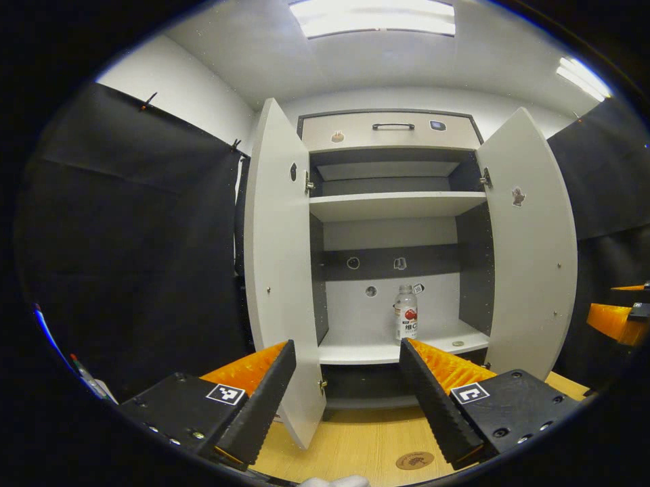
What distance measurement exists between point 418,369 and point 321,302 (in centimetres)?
55.6

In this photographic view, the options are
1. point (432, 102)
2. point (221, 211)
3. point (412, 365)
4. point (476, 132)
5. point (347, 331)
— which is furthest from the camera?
point (432, 102)

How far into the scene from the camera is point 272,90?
4.984 ft

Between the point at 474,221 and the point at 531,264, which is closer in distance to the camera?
the point at 531,264

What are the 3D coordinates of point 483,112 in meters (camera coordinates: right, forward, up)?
(1.435, 1.262, 1.443)

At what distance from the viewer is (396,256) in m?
0.698

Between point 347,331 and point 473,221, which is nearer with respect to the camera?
point 473,221

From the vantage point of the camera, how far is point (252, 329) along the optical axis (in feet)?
0.780

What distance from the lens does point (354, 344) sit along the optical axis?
56.5cm

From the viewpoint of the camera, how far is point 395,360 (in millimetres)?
438

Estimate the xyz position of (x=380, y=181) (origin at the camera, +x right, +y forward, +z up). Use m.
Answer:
(0.194, 0.720, 0.251)

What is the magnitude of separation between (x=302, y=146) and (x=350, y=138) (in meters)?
0.129

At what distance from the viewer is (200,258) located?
87.3 cm

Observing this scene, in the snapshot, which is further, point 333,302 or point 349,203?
point 333,302

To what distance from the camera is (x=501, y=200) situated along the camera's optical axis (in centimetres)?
36.8

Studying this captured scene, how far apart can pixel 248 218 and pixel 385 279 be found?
56.4 centimetres

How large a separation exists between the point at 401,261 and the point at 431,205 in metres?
0.247

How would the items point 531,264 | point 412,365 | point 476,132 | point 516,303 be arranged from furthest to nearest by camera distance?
1. point 476,132
2. point 516,303
3. point 531,264
4. point 412,365

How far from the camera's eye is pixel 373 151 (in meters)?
0.508

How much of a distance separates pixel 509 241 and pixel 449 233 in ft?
1.080

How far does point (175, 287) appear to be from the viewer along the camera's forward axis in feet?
2.380

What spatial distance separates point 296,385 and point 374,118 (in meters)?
0.721

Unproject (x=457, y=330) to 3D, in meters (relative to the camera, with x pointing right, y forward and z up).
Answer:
(0.415, 0.545, -0.319)
